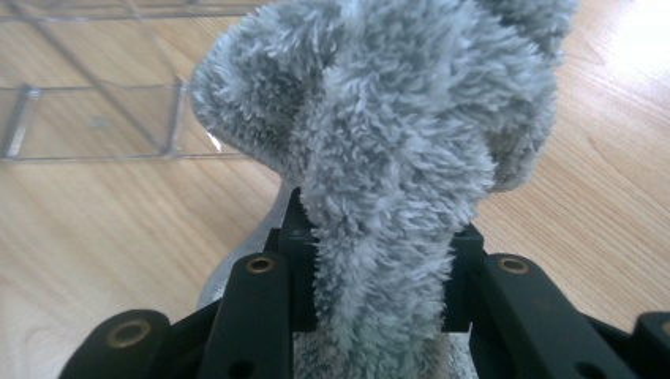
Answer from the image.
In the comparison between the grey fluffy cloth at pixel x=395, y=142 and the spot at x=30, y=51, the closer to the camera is the grey fluffy cloth at pixel x=395, y=142.
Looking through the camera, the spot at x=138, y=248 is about 0.15 m away.
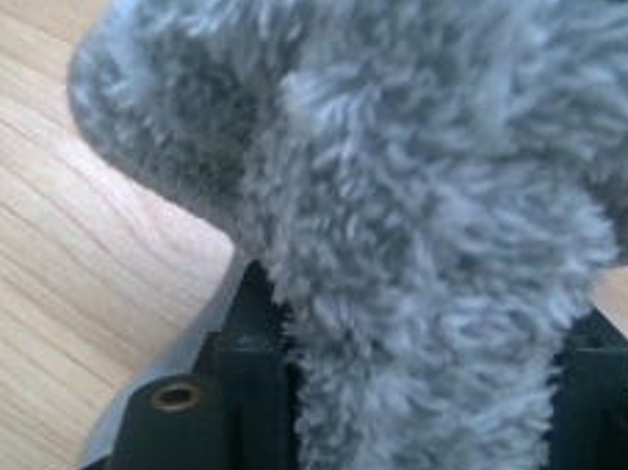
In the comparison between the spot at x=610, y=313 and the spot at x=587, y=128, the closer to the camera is the spot at x=587, y=128.
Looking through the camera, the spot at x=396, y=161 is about 0.06 m away.
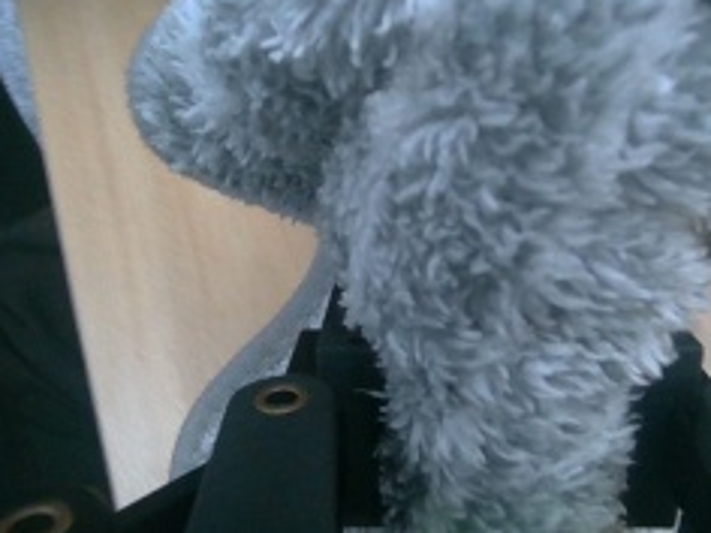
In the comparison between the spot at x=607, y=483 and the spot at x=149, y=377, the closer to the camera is the spot at x=607, y=483.
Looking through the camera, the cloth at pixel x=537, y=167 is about 0.06 m away.
